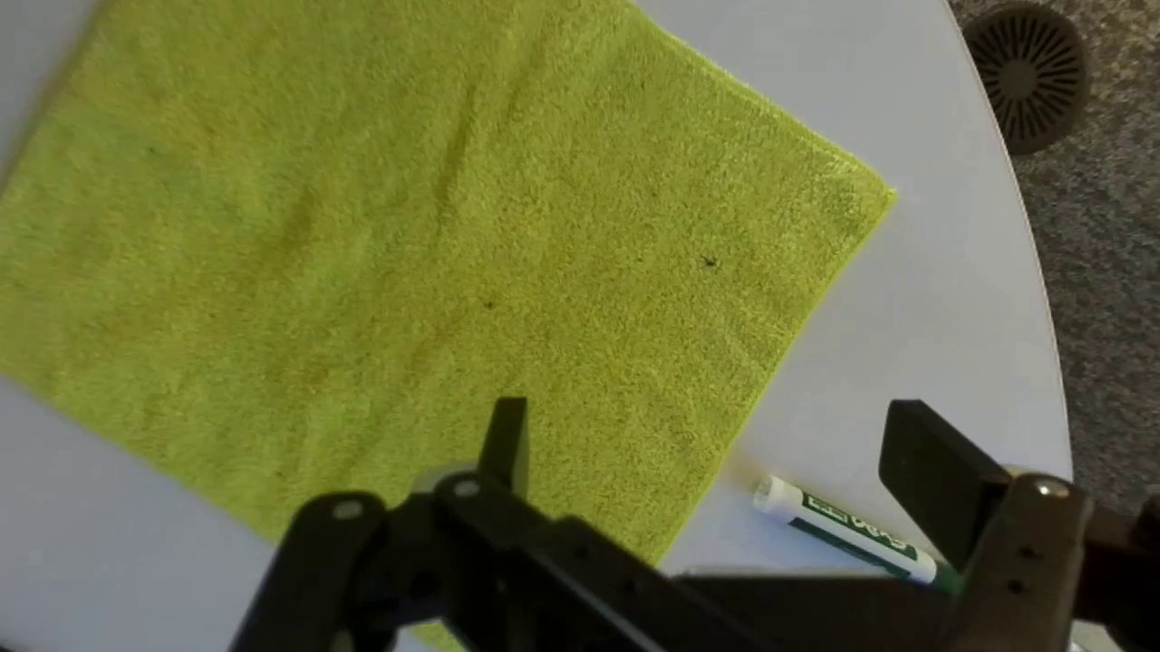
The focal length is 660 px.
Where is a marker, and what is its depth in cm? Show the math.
Location: (847, 530)
Edge pixels: (755, 488), (938, 573)
Apparent size = √((938 - 755)² + (573 - 488)²) = 202 px
Real size ≈ 9.5 cm
Distance = focal length × real size / apparent size = 660 × 9.5 / 202 = 31.0 cm
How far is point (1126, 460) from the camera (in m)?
1.124
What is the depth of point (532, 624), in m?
0.096
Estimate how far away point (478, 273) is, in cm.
31.9
